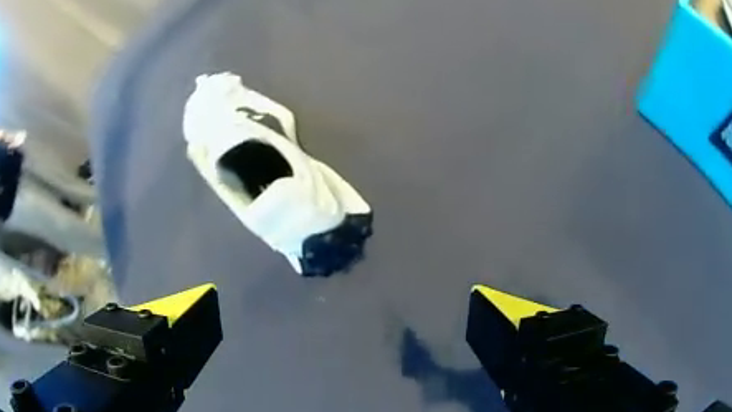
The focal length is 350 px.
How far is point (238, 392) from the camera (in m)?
0.303
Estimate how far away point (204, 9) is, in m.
0.625
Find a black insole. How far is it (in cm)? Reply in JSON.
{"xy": [258, 164], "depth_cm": 33.3}
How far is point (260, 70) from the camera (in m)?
0.466
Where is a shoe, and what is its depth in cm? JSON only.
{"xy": [294, 204], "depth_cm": 23.9}
